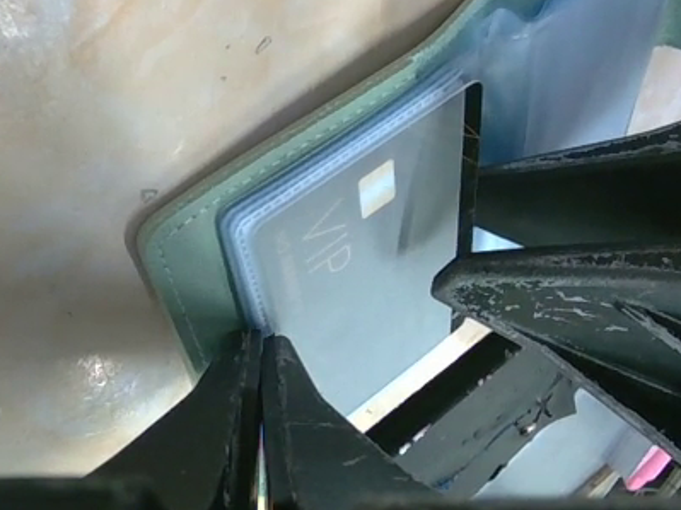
[request] Less than 20 centimetres from the camera: is that where the surface at (562, 156) is? True or false?
[reply] true
[request] What depth would a depth sensor at the camera report for the surface at (471, 432)?
[reply] 32.7 centimetres from the camera.
[request] What distance is there between the surface at (615, 70) and the surface at (200, 459)?
[reply] Roughly 15.3 centimetres in a straight line.
